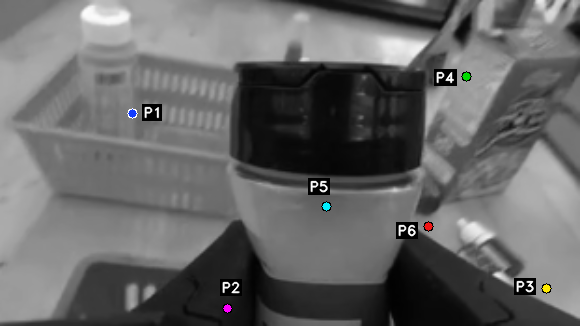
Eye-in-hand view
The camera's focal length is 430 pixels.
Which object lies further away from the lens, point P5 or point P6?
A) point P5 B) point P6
B)
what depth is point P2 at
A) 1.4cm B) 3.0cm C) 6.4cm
C)
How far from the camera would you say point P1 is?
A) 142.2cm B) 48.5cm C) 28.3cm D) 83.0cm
C)
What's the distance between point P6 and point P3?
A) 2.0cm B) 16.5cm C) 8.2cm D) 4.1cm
C)
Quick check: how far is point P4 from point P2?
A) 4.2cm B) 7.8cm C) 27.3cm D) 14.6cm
C)
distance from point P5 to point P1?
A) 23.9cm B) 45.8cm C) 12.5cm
A)
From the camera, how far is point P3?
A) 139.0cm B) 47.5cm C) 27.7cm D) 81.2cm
C)
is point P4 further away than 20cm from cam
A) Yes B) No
A)
